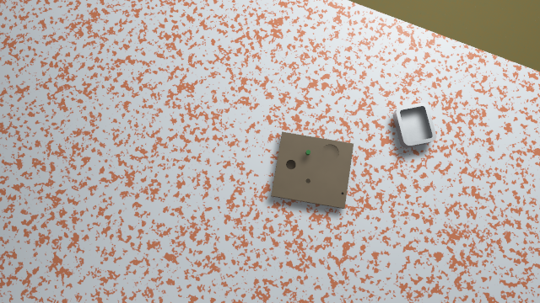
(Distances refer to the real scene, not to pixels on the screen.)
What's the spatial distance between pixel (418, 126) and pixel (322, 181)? 21 centimeters
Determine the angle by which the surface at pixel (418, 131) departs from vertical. 90°
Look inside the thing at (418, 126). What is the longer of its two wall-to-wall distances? 6 centimeters
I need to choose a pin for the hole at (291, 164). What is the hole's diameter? 2 centimeters
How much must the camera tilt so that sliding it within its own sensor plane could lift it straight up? 80°
